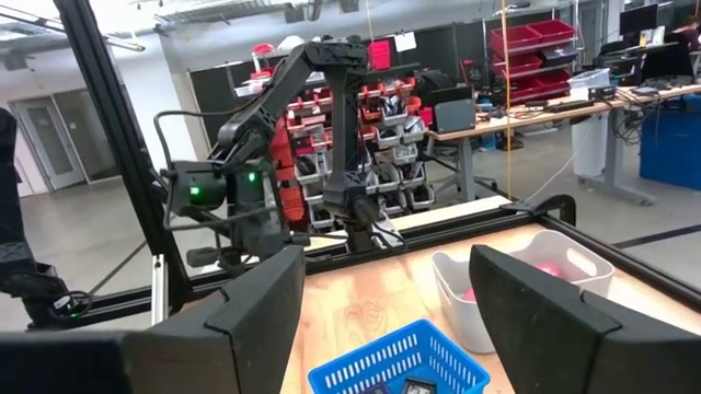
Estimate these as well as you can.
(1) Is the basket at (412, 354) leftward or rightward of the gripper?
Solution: For the basket at (412, 354), it's right.
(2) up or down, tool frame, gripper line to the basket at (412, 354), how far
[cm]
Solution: 26.6 centimetres down relative to the gripper axis.
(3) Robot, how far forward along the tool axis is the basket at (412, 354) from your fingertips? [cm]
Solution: Estimated 23.1 centimetres.
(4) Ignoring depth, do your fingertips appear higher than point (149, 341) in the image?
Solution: Yes.
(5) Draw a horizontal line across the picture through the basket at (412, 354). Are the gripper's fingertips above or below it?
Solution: The gripper's fingertips appear above the basket at (412, 354) in the picture.
